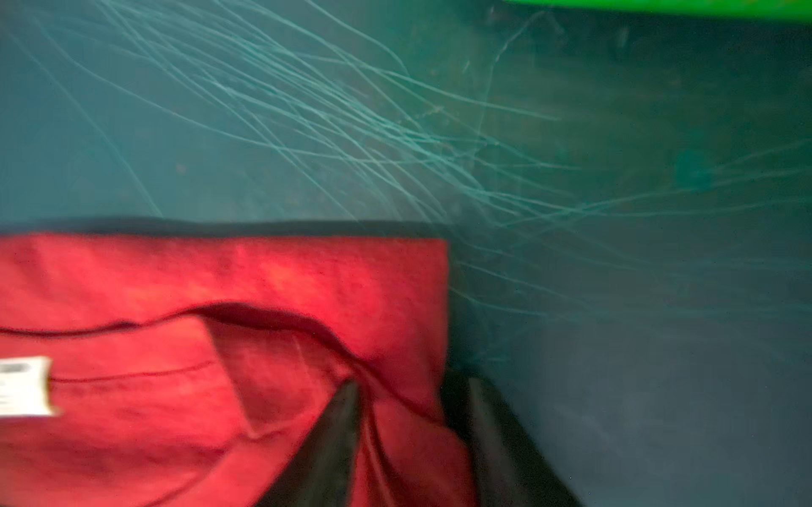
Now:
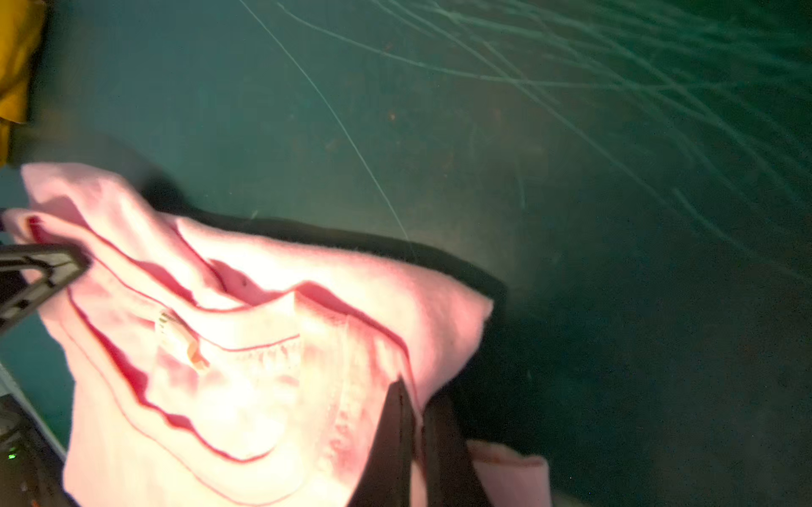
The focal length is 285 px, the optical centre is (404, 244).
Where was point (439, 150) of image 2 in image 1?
[223, 199]
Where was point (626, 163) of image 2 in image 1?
[353, 213]
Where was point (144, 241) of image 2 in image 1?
out of view
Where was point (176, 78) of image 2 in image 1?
out of view
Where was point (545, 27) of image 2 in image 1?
[294, 110]
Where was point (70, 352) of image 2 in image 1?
out of view
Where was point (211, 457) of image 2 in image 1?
out of view
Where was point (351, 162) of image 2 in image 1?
[143, 207]
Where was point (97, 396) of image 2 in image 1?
out of view
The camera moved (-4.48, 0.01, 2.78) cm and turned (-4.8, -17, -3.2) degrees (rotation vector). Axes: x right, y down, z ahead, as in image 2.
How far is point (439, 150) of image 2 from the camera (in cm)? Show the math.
Match in image 1: (223, 199)
Lens distortion: small
With the camera's turn undone = (223, 199) rotated by (4.8, 17, 3.2) degrees = (326, 174)
Disparity in x = 326 - 439 = -113 px
Pixels from centre = 326 - 404 = -78 px
Depth = (focal length * move right - pixels from centre * move ahead) / disparity = (285 * (-4.48) - (-78) * 2.78) / (-113) = (-1276.8 - (-216.84)) / (-113) = -1059.96 / (-113) = 9.4 cm
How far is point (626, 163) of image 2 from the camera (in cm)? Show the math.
Match in image 1: (353, 213)
Lens distortion: small
With the camera's turn undone = (353, 213) rotated by (4.8, 17, 3.2) degrees = (441, 188)
Disparity in x = 441 - 626 = -185 px
Pixels from centre = 441 - 404 = 37 px
Depth = (focal length * move right - pixels from centre * move ahead) / disparity = (285 * (-4.48) - 37 * 2.78) / (-185) = (-1276.8 - 102.86) / (-185) = -1379.66 / (-185) = 7.5 cm
